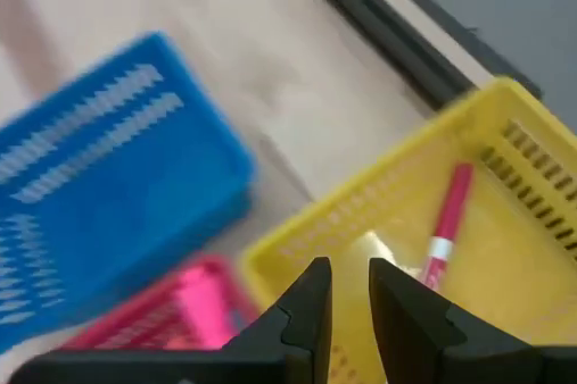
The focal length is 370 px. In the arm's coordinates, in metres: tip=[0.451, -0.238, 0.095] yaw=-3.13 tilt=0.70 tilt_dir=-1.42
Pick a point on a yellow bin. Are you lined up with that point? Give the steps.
Yellow bin: pixel (541, 227)
Where the gripper would land if lowered vertically: (354, 298)
Gap right in the image ≈ 0.101 m
Gap up in the image ≈ 0.036 m
Image right, in the arm's axes = (cos(yaw), sin(yaw)) = (cos(-3.13), sin(-3.13)) = (-1.000, -0.012)
Image up, in the arm's axes = (-sin(yaw), cos(yaw)) = (0.012, -1.000)
Move = gap right × image right + gap up × image up = 0.101 × (-1.000, -0.012) + 0.036 × (0.012, -1.000) = (-0.101, -0.037) m
Goal = tip + move = (0.451, -0.238) + (-0.101, -0.037) = (0.350, -0.275) m
Length of the move = √((-0.101)² + (-0.037)²) = 0.108 m
Lined up (within 0.02 m)? 0.108 ≥ 0.02, so no
